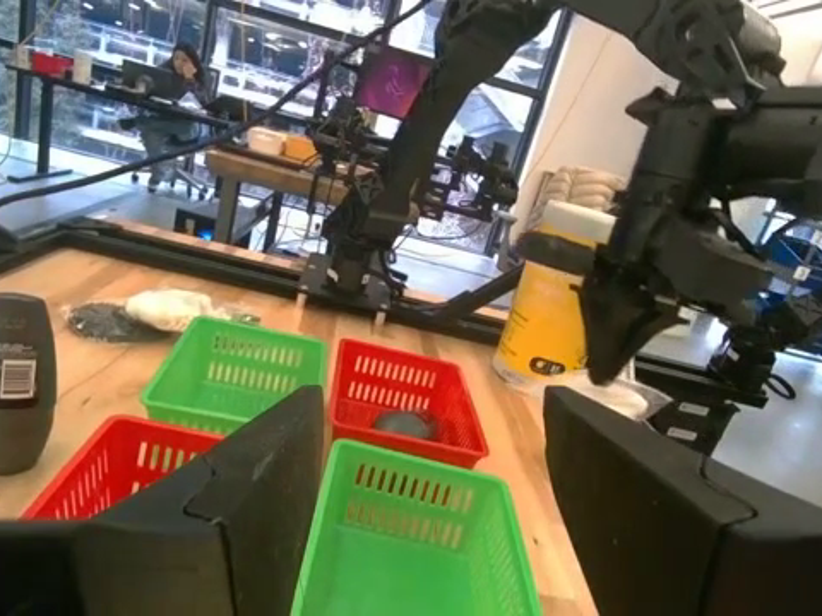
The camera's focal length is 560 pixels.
> Given the gripper's current pointing direction, how far ahead of the fingertips is the red basket at [136, 450], in cm? Format: JSON
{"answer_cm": 17.1}
> By how much, and which way, is the red basket at [136, 450] off to the side of the gripper, in cm? Format: JSON Positive means right.
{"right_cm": -15.6}
> Check the distance from my fingertips to the green basket at [416, 550]. Give it in cm. Format: JSON
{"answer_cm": 27.7}
